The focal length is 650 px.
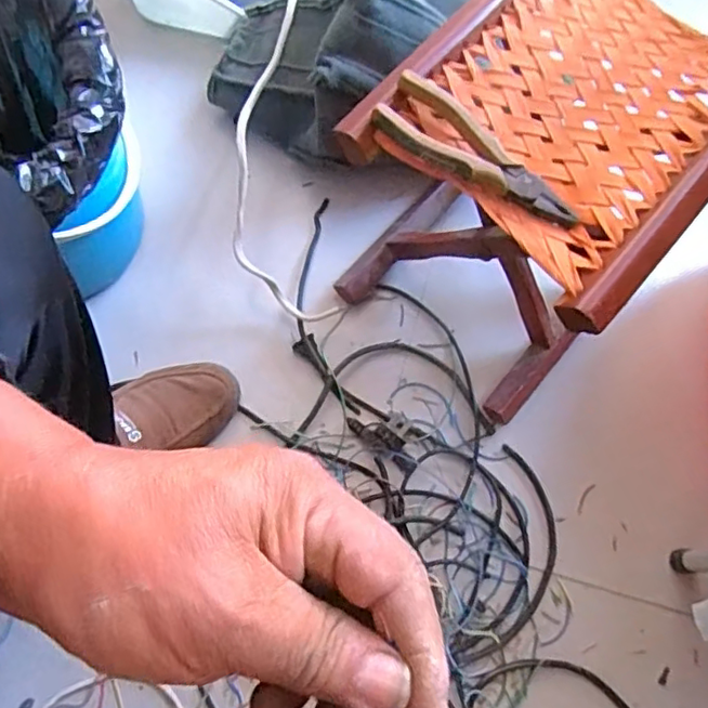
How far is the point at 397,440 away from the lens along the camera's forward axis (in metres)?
0.695

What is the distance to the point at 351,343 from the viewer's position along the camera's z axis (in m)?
0.750

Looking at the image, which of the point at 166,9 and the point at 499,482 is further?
the point at 166,9

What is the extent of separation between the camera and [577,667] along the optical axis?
640 millimetres

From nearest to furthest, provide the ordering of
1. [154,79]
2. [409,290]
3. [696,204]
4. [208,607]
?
[208,607]
[696,204]
[409,290]
[154,79]

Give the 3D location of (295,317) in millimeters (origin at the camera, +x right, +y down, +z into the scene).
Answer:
(-69, -42, 760)

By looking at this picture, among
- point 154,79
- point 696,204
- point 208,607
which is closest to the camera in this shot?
point 208,607

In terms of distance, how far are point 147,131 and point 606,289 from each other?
2.180 ft

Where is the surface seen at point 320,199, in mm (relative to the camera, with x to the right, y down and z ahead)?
(-41, -193, 814)

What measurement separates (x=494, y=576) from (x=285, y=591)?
53.2cm

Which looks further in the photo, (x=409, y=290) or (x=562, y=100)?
(x=409, y=290)

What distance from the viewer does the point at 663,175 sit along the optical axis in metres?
0.495

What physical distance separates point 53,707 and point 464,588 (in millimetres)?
412

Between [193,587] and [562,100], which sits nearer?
[193,587]

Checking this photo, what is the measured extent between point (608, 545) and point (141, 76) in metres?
0.824

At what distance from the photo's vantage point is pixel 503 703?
0.629 m

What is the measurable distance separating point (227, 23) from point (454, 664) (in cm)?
80.7

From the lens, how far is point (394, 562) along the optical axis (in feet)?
0.629

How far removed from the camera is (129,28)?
2.964ft

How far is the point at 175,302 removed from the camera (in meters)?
0.800

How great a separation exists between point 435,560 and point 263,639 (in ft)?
1.748

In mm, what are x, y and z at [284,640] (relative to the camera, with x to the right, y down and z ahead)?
(-19, 77, 175)

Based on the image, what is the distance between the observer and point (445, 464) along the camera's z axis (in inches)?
27.69
